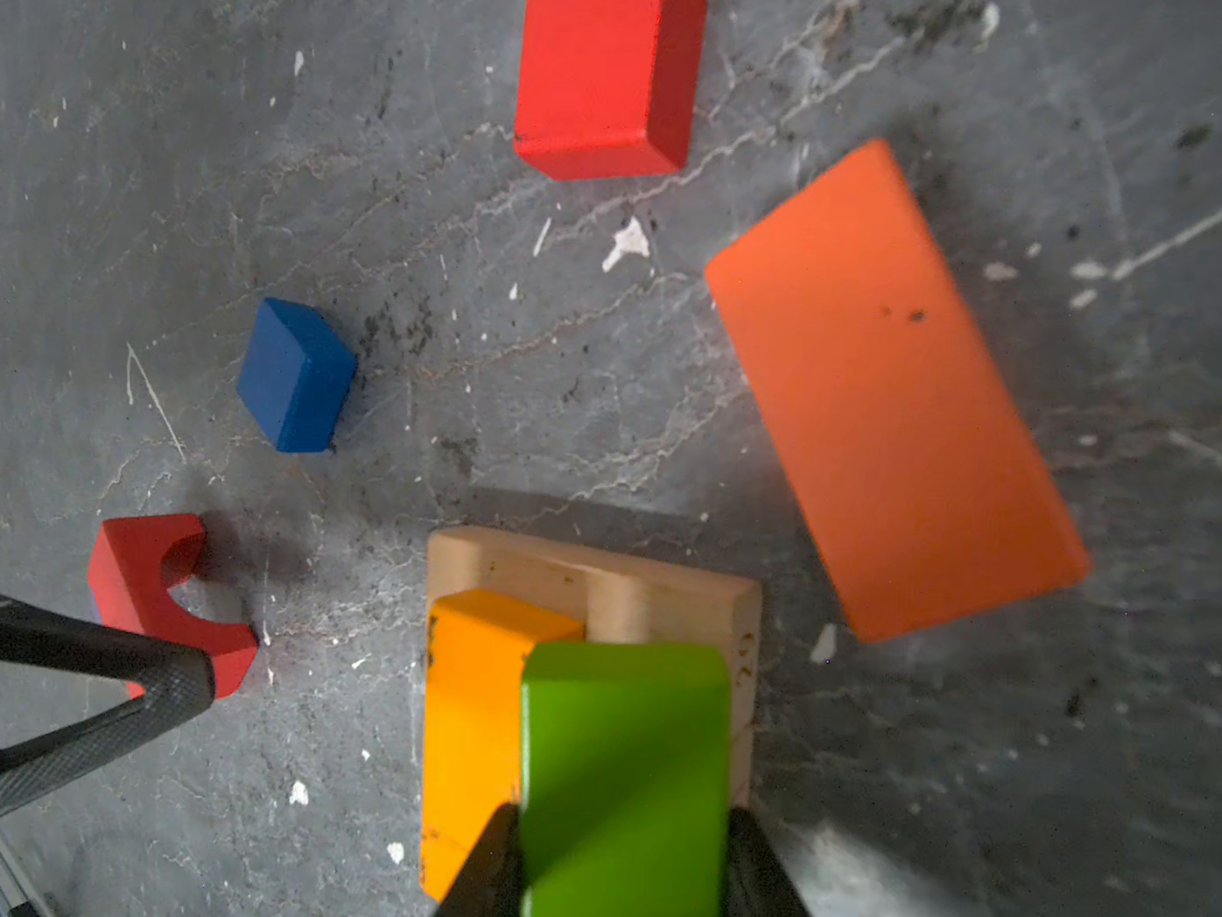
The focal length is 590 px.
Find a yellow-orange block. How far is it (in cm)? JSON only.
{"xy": [484, 629], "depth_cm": 10.6}
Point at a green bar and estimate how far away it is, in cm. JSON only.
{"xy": [624, 708], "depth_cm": 8.0}
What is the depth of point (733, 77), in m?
0.104
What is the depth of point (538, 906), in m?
0.081
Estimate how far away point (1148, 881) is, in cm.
8.0
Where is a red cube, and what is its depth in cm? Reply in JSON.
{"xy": [613, 26], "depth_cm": 9.9}
